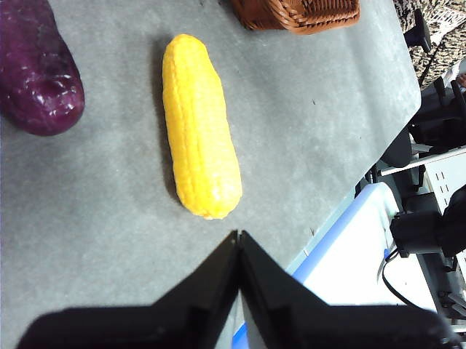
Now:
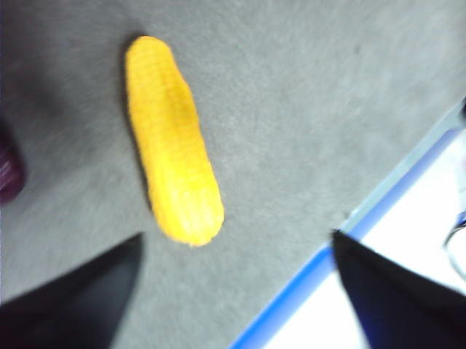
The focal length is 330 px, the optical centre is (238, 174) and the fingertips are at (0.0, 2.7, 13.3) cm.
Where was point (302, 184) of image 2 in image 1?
[282, 196]
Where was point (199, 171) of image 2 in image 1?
[227, 146]
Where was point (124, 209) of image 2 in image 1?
[145, 180]
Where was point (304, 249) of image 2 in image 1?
[284, 255]
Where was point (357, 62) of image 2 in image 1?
[314, 111]
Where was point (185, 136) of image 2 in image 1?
[217, 115]
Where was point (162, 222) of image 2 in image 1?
[189, 187]
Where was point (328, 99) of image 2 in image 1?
[297, 132]
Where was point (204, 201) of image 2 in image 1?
[230, 172]
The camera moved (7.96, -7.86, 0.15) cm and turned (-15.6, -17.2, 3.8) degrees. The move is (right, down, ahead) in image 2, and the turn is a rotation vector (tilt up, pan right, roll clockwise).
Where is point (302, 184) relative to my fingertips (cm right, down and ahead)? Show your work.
Match in image 1: (282, 196)
Lens distortion: small
Without the rotation = (282, 196) rotated by (15.6, 17.2, -3.8) degrees = (392, 95)
Shift in x = 392 - 302 = 90 px
Pixels from centre = 392 - 238 = 154 px
Depth = (focal length * move right - pixels from centre * move ahead) / shift = (330 * 7.96 - 154 * 0.15) / 90 = (2626.8 - 23.1) / 90 = 2603.7 / 90 = 28.9 cm
Right of the camera = (x - centre x) * depth / focal length = (302 - 238) * 28.9 / 330 = 5.6 cm
Down from the camera = (y - centre y) * depth / focal length = (184 - 174) * 28.9 / 330 = 0.9 cm
From the fingertips = (right, down, depth) - fingertips = (5.6, 0.9, 28.9) - (0.0, 2.7, 13.3) = (5.6, -1.8, 15.6) cm
Would closing now pinch that exact spot? no
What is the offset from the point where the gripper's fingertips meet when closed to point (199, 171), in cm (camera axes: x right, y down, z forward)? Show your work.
Match in image 1: (227, 146)
Lens distortion: small
Without the rotation = (227, 146) rotated by (15.6, 17.2, -3.8) degrees = (326, 45)
Shift in x = 326 - 199 = 127 px
Pixels from centre = 326 - 238 = 88 px
Depth = (focal length * move right - pixels from centre * move ahead) / shift = (330 * 7.96 - 88 * 0.15) / 127 = (2626.8 - 13.2) / 127 = 2613.6 / 127 = 20.6 cm
Right of the camera = (x - centre x) * depth / focal length = (199 - 238) * 20.6 / 330 = -2.4 cm
Down from the camera = (y - centre y) * depth / focal length = (171 - 174) * 20.6 / 330 = -0.2 cm
From the fingertips = (right, down, depth) - fingertips = (-2.4, -0.2, 20.6) - (0.0, 2.7, 13.3) = (-2.4, -2.9, 7.3) cm
Would closing now pinch that exact spot? no
